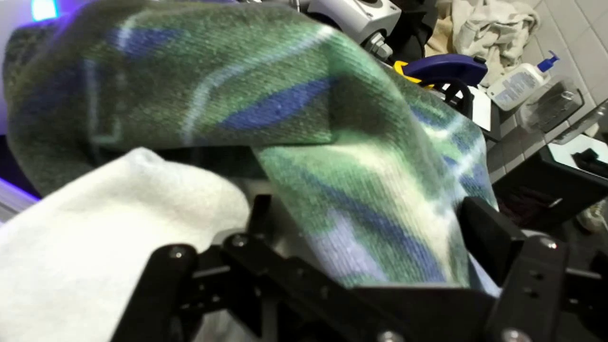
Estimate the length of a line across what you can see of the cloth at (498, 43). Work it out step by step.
Real size ≈ 26.7 cm
Edge pixels: (453, 43), (526, 43)
Apparent size = 526 − 453 = 73 px
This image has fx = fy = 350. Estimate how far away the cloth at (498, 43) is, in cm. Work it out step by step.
Distance = focal length × real size ÷ apparent size = 350 × 26.7 ÷ 73 = 128.0 cm
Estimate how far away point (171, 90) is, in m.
0.13
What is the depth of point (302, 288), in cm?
8.6
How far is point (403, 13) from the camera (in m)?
0.46
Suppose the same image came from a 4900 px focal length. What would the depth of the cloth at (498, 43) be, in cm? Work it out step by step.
Distance = focal length × real size ÷ apparent size = 4900 × 26.7 ÷ 73 = 1792.2 cm
